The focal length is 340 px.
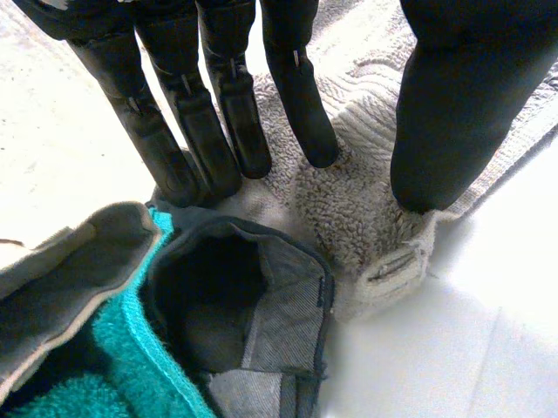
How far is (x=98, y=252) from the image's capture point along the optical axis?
14.3 centimetres

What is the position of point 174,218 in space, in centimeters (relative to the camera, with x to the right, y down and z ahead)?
(-5.1, 0.3, 16.7)

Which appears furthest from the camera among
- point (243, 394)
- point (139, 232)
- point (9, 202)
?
point (9, 202)

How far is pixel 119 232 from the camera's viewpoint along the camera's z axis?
0.480 ft

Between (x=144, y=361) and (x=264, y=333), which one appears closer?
(x=144, y=361)

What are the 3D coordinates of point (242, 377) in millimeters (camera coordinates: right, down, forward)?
(-12, 53, 109)

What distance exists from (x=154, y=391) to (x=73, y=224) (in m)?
0.063

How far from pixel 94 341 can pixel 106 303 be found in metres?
0.014

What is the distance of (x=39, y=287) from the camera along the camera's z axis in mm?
127

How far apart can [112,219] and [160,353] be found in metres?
0.064

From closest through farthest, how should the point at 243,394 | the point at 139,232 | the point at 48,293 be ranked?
the point at 243,394 → the point at 48,293 → the point at 139,232

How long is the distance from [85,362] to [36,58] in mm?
517

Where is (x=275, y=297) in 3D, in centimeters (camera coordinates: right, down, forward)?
(-0.2, 3.4, 13.7)

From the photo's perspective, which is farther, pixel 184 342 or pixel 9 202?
pixel 9 202

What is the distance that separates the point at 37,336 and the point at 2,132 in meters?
0.470

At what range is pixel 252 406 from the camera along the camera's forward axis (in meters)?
0.101

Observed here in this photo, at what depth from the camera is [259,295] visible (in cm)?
14.7

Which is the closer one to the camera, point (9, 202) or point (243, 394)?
point (243, 394)

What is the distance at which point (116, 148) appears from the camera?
1.752 ft

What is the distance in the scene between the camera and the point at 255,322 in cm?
13.8

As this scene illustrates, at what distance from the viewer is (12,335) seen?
0.368ft

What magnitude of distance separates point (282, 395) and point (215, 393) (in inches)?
1.05

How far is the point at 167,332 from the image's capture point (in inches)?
5.12
